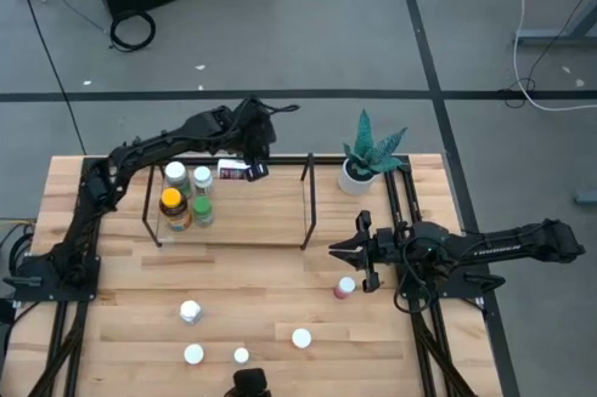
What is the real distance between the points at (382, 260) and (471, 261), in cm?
22.1
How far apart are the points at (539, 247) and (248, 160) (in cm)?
65.3
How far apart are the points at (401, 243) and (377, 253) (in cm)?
6.4
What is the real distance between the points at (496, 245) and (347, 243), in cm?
30.9
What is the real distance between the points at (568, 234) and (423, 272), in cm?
29.6
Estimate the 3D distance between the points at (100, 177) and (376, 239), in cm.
59.8
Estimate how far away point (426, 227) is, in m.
0.790
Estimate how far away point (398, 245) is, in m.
0.850
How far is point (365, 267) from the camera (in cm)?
84.9
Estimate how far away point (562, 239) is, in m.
0.818
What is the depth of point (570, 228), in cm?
82.5
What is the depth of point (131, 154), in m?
0.745
